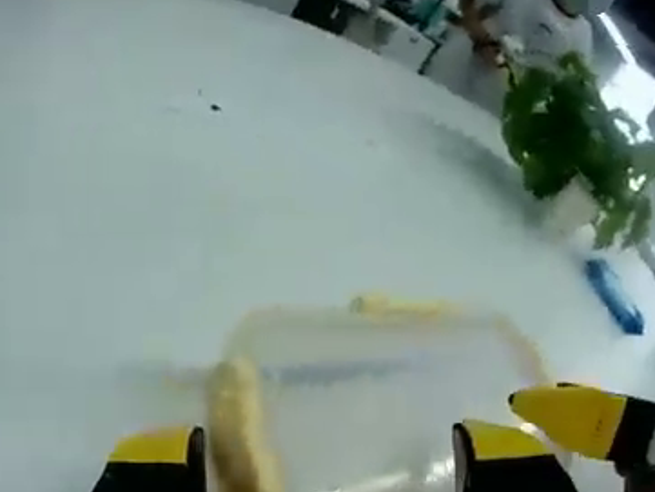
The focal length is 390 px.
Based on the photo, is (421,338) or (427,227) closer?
(421,338)

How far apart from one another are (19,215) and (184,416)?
0.15 metres

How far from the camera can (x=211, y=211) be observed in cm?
25.6

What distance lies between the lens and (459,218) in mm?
450

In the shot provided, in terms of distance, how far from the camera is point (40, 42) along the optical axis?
292mm

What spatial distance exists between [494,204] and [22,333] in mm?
596

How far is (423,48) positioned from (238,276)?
325.1 centimetres

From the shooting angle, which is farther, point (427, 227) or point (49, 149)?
point (427, 227)

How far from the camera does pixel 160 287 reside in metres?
0.20

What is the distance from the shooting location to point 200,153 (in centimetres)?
29.3

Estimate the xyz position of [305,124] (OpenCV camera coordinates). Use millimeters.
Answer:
(-25, -138, 421)

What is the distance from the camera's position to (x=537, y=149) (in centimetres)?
56.8

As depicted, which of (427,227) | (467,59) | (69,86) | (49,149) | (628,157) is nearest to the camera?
(49,149)

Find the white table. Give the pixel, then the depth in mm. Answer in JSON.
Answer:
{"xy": [8, 177], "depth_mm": 182}

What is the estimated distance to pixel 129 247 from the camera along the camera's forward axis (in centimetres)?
20.2

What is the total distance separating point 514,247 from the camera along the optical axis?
0.48m

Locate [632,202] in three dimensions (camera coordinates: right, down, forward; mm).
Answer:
(523, -76, 505)

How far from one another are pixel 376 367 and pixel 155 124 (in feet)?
0.84

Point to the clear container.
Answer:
[363, 440]
